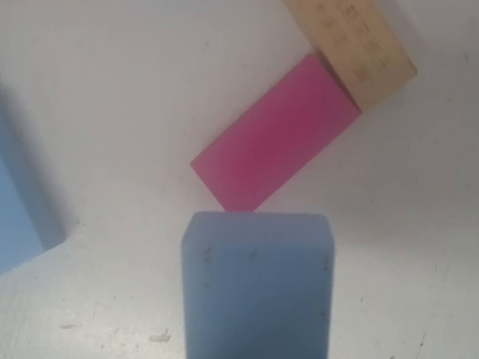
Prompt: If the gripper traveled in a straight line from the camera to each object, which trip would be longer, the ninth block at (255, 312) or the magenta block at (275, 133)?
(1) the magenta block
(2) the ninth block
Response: (1)

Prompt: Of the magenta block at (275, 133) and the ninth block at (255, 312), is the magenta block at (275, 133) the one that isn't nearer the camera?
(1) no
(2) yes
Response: (2)

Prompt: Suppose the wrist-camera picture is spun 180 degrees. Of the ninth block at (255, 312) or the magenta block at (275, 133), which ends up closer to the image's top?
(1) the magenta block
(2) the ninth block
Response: (2)

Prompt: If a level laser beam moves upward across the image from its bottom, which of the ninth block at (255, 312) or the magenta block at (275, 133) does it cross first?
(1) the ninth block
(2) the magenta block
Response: (1)

